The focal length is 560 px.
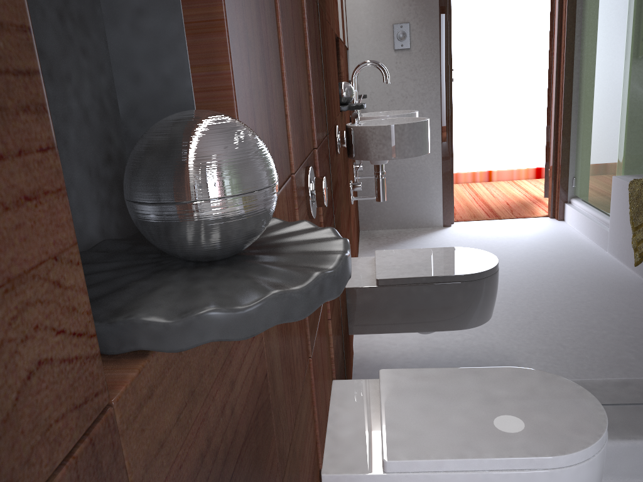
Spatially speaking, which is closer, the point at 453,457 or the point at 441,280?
the point at 453,457

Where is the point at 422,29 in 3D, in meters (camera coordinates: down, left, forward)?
(-0.52, -0.25, 1.36)

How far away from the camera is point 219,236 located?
1.14 ft

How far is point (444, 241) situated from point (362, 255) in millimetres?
227

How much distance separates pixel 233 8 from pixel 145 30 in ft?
0.29

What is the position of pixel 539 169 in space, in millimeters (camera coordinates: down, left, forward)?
(-185, -560, 1429)

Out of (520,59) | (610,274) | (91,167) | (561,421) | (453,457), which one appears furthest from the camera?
(610,274)

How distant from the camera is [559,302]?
153 cm

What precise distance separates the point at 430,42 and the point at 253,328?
1.22m

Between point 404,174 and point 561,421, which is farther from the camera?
point 404,174

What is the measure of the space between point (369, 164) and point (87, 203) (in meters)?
1.05

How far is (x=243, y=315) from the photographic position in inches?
11.9

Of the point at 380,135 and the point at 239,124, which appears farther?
the point at 380,135

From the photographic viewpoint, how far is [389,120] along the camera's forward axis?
143cm

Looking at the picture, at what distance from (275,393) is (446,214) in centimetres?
96

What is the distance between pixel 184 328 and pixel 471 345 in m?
1.40

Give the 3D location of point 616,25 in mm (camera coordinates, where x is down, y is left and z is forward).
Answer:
(-512, -701, 1321)

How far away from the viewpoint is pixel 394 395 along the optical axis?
1.18 meters

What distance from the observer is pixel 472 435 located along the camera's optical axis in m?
1.03

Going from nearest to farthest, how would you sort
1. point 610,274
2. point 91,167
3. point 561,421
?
point 91,167 < point 561,421 < point 610,274

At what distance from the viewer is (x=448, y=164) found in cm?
144

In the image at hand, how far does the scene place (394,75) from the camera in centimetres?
139

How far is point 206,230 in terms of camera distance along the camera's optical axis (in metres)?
0.34
